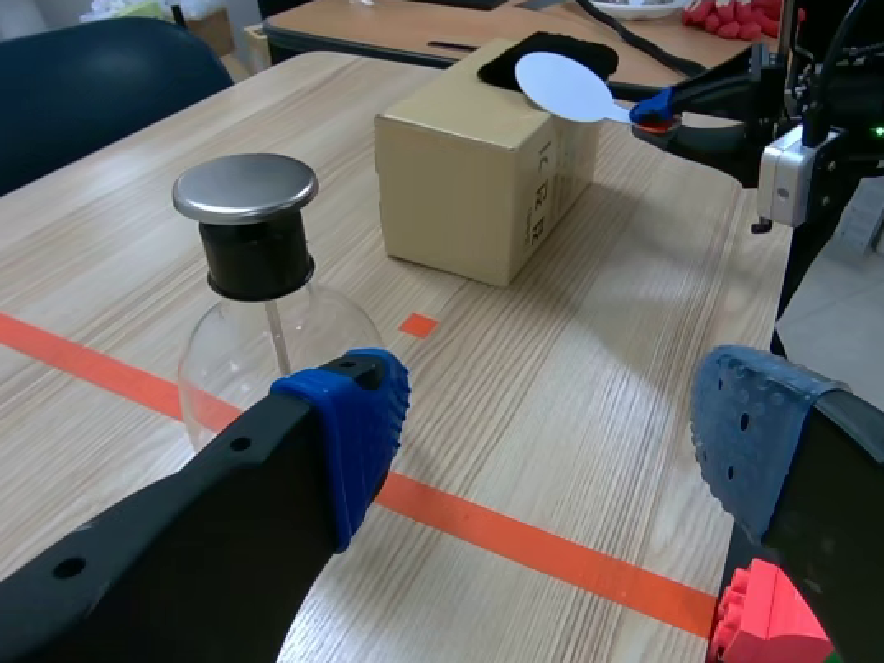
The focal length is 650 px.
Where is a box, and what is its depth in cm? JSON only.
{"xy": [481, 171], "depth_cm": 39.3}
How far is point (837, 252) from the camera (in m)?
1.857
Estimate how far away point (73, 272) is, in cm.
44.5
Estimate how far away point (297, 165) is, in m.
0.239
